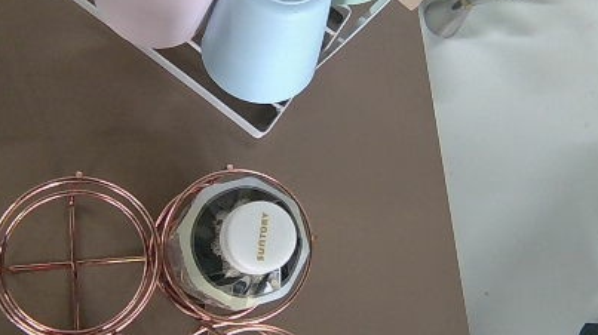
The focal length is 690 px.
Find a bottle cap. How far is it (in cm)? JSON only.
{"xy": [257, 233], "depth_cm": 36.1}
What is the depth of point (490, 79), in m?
0.715
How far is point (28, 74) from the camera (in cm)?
48.2
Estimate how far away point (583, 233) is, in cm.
71.0
